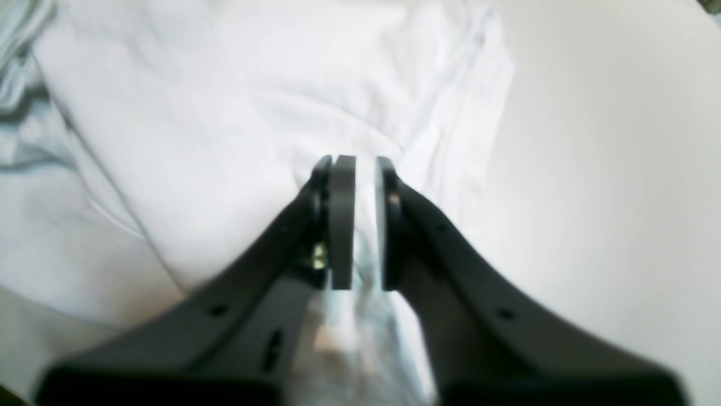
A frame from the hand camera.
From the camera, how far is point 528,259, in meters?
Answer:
It's roughly 0.196m from the lens.
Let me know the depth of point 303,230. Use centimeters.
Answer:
It's about 8.5cm away.
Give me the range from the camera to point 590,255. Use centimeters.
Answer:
Close to 19.7cm.
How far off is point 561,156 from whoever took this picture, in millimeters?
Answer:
Maybe 210mm.
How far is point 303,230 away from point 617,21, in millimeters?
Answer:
About 302mm apart.
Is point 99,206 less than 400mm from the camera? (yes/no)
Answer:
yes
